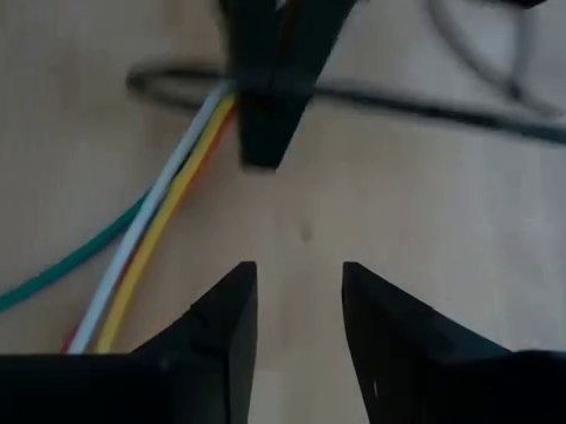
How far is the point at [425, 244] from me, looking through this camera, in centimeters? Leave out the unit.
22.0
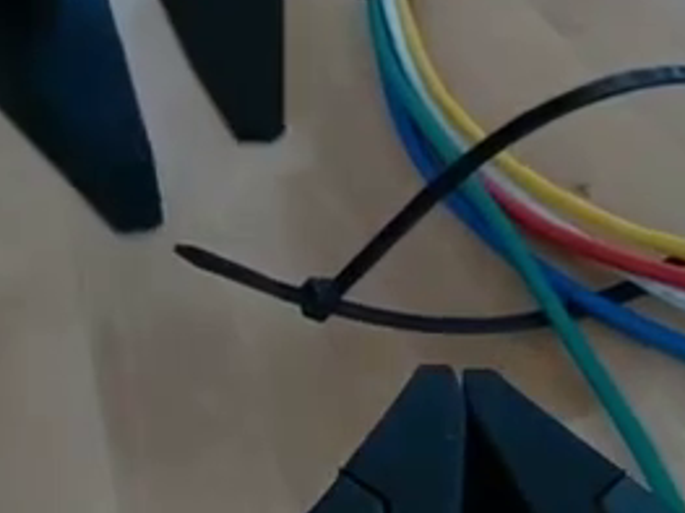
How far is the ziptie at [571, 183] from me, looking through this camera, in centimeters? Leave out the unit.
23.8
